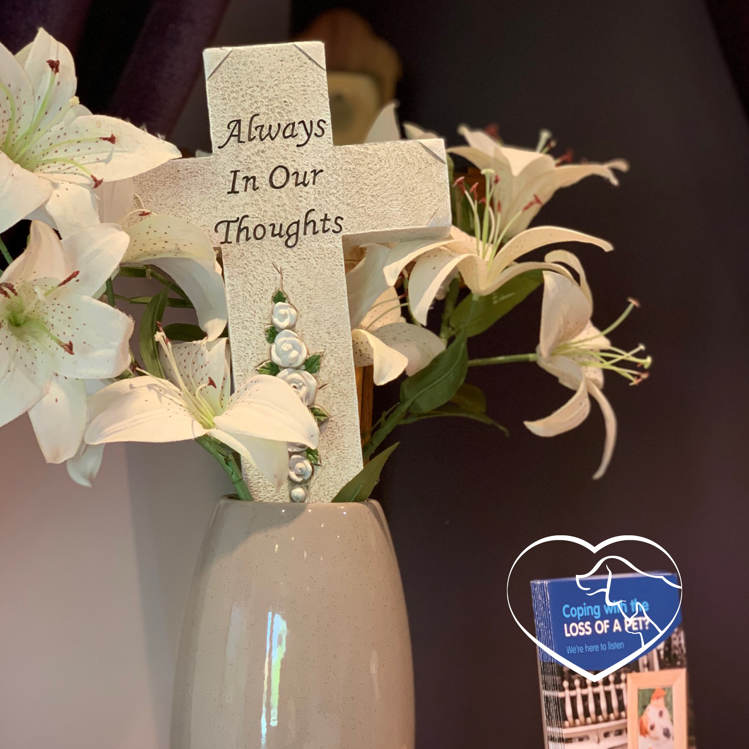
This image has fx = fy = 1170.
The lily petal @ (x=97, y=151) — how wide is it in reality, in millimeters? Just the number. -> 40
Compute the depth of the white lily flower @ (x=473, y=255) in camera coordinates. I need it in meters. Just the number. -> 0.787
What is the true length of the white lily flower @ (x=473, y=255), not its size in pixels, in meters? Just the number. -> 0.154
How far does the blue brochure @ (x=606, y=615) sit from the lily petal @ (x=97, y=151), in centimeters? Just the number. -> 43.7
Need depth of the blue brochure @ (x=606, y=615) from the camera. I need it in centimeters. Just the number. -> 76.4
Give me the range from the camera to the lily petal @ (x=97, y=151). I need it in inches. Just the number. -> 28.2
